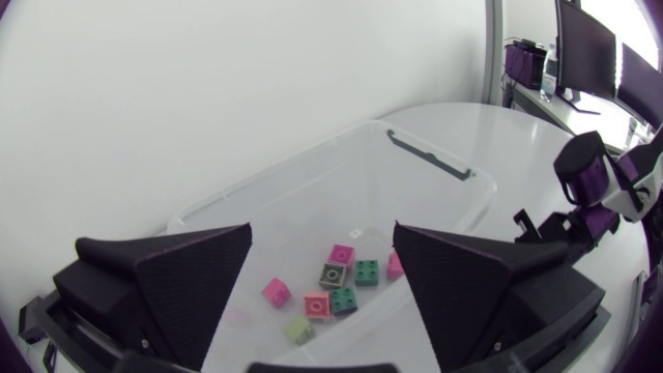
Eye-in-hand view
The bricks at (x=337, y=284) is how far from the camera? Measure in inches. Answer: 10.9 inches
Hey, which is nearer the camera, the point at (x=206, y=33) or the container at (x=435, y=161)? Answer: the container at (x=435, y=161)
Who's farther from the camera here, the point at (x=452, y=64) or the point at (x=295, y=121)? Answer: the point at (x=452, y=64)
